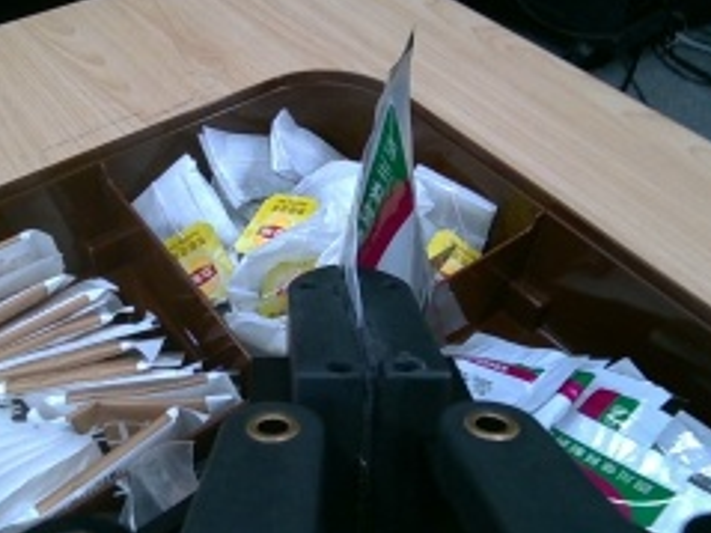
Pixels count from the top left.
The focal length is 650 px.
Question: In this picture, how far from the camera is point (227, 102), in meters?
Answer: 0.281 m

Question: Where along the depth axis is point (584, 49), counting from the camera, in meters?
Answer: 1.545 m

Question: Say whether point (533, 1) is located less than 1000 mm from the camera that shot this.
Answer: No

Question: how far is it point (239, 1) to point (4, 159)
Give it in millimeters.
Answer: 217 mm

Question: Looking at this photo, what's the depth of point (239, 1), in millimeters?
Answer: 469 mm

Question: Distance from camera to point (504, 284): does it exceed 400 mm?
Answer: No

